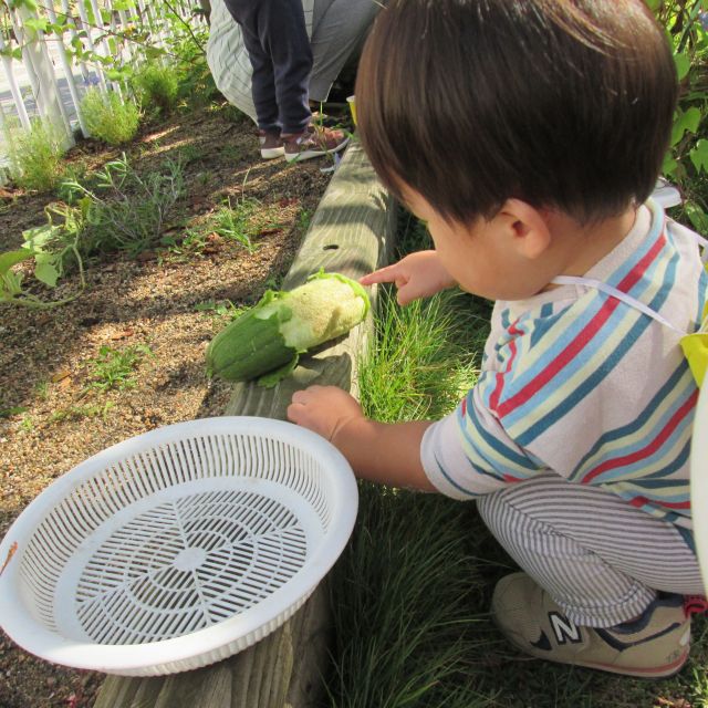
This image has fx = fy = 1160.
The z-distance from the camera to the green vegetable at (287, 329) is 102.0cm.
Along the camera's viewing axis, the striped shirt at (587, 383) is 76.1cm out.
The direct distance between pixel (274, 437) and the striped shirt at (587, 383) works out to 28.0cm.
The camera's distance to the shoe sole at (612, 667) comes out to 91.4cm.
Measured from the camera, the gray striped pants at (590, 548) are 86.6cm away.
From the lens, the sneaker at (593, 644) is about 91.0cm away.
